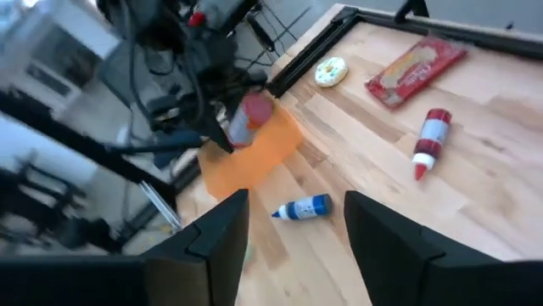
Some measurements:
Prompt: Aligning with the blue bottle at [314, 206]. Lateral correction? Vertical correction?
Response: right 6.2 cm; down 19.4 cm

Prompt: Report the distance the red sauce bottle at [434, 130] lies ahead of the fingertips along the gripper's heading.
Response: 30.5 cm

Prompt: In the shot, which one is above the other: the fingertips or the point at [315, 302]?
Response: the fingertips

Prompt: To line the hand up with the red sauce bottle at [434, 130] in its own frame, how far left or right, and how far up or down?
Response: right 23.5 cm; down 5.5 cm

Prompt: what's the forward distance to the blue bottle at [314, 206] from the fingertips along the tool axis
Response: 31.7 cm

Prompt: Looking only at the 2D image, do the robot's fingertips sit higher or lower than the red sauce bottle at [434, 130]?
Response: lower

